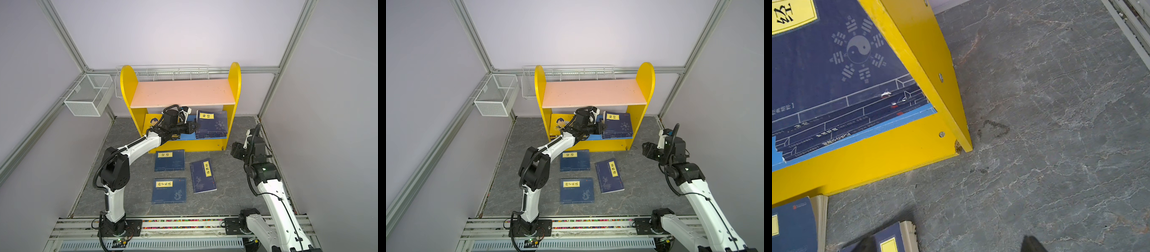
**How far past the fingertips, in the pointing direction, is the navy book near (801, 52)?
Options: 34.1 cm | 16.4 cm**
16.4 cm

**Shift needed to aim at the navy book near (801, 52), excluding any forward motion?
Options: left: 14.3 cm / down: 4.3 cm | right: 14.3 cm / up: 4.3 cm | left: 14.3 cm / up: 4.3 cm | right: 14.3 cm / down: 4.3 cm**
left: 14.3 cm / up: 4.3 cm

